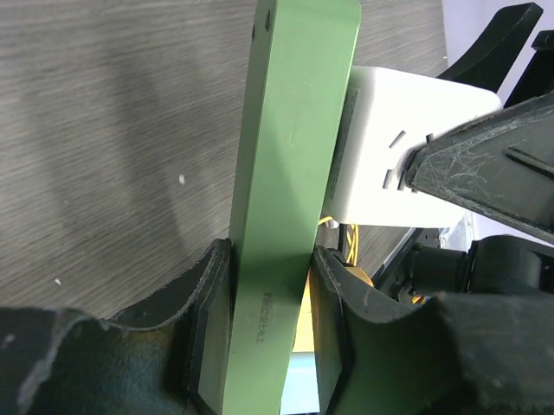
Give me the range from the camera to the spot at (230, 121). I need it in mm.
Somewhere near 222 millimetres.
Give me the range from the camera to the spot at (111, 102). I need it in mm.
Somewhere near 167 millimetres.
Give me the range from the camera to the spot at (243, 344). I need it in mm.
Somewhere near 142 millimetres.
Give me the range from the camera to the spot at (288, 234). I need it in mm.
Somewhere near 126 millimetres.
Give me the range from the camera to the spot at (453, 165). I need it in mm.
Somewhere near 118 millimetres.
